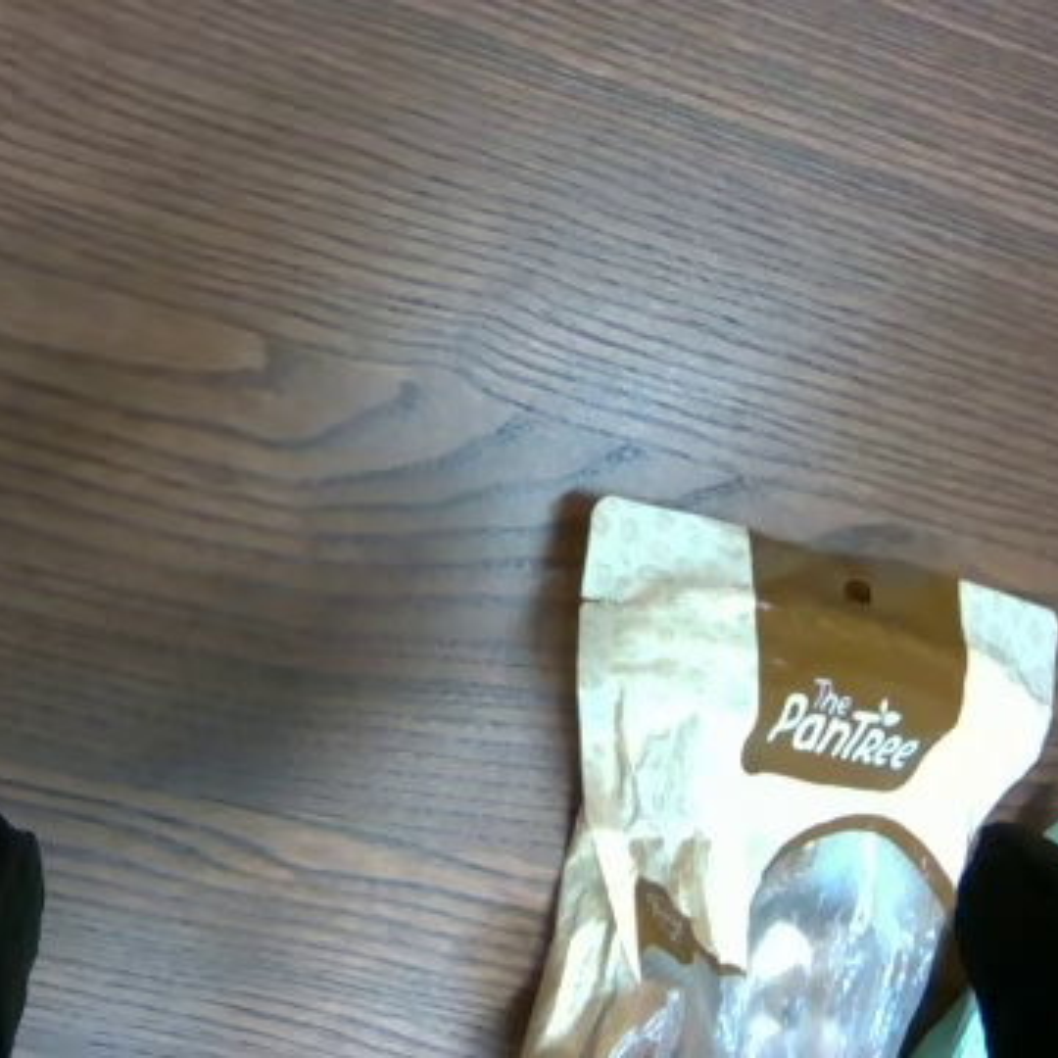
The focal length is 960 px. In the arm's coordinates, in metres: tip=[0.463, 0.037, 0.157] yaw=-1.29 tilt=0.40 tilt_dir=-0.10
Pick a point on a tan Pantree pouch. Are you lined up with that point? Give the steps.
Tan Pantree pouch: pixel (818, 686)
Spot straight below the gripper: (389, 604)
Error right in the picture ~ 0.103 m
Error up in the picture ~ -0.015 m
Picture right, in the arm's axes = (cos(yaw), sin(yaw)) = (cos(-1.29), sin(-1.29)) = (0.277, -0.961)
Picture up, in the arm's axes = (-sin(yaw), cos(yaw)) = (0.961, 0.277)
Move = error right * picture right + error up * picture up = 0.103 * (0.277, -0.961) + (-0.015) * (0.961, 0.277) = (0.014, -0.103) m
New position = tip + move = (0.463, 0.037) + (0.014, -0.103) = (0.477, -0.066) m
Distance to move = sqrt(0.014**2 + (-0.103)**2) = 0.104 m
Lined up (within 0.02 m)? 0.104 >= 0.02, so no
